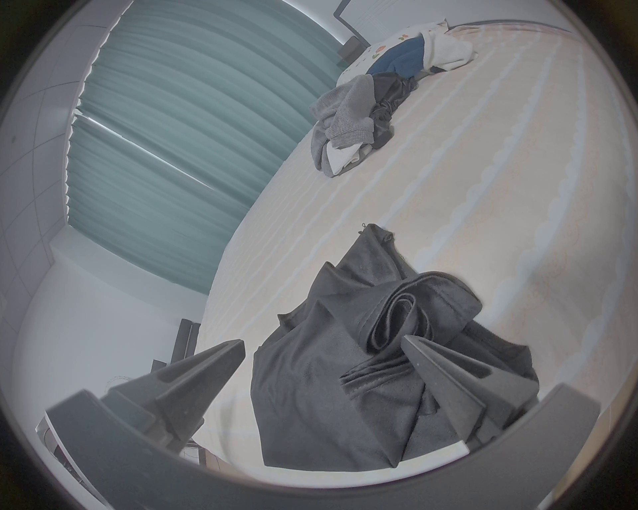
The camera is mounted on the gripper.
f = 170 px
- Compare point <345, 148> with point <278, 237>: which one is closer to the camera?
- Point <345, 148>.
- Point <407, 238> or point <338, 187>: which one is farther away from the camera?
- Point <338, 187>.
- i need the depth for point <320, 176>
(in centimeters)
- 43.5 centimetres.
